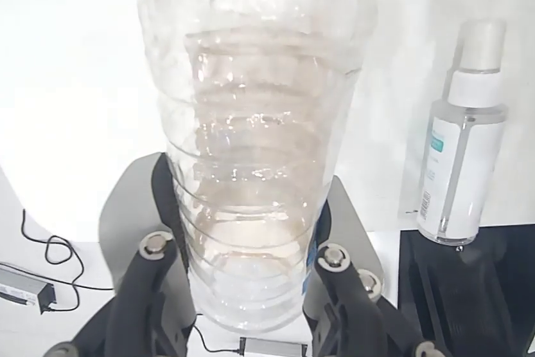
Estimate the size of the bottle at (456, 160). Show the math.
Real span ≈ 14.0 cm
Opposite edges: (437, 242), (491, 20)
Apparent span = √((491 - 437)² + (242 - 20)²) = 228 px
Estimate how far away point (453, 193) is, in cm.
19.3
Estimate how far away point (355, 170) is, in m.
0.232
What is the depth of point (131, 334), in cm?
6.7
